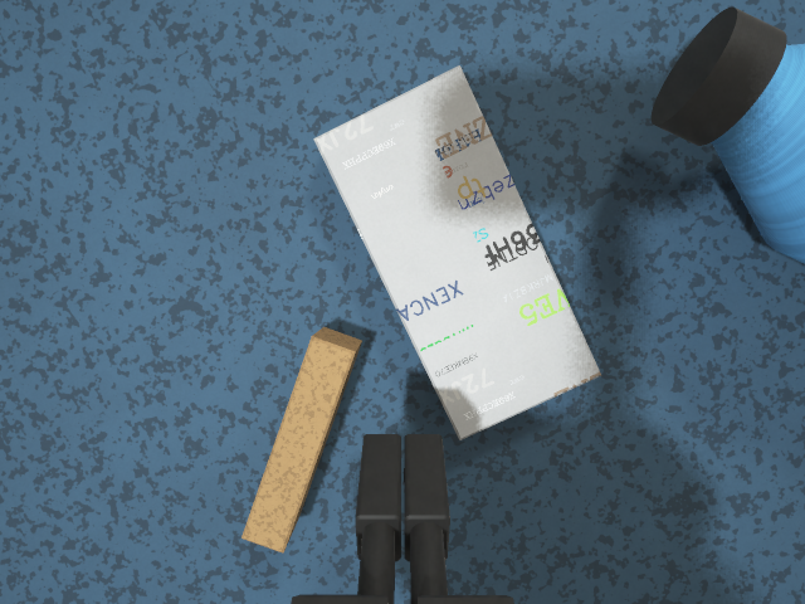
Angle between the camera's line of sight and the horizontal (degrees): 85
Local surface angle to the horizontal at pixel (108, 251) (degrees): 0
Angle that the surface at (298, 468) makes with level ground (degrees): 0
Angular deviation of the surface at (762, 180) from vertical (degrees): 9
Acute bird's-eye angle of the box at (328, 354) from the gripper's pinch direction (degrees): 70
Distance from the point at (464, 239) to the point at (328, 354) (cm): 5
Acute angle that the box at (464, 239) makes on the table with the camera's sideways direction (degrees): 64
